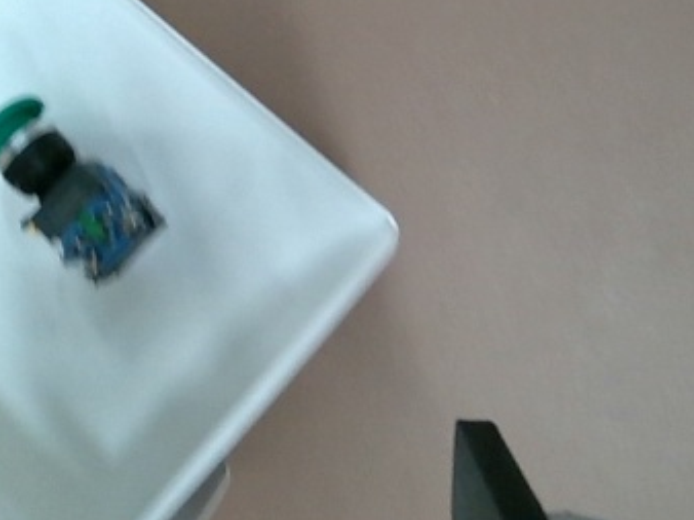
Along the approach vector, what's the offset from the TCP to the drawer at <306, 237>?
16.6 centimeters
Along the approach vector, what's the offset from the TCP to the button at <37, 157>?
16.2 centimeters
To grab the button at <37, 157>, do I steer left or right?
left
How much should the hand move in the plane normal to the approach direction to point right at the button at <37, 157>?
8.5 centimeters to the left, 3.8 centimeters up
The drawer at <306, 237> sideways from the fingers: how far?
2.3 centimeters to the right
